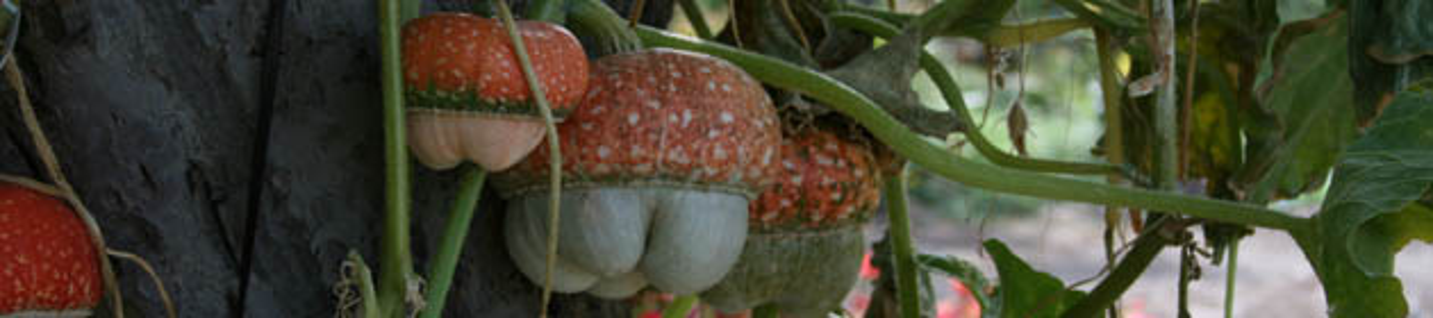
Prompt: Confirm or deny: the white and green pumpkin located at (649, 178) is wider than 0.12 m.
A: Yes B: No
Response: A

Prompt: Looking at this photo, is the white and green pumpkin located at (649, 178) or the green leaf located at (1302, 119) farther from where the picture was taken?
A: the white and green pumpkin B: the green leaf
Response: B

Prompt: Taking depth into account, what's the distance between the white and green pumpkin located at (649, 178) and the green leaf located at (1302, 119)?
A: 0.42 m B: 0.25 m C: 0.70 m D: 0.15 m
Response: C

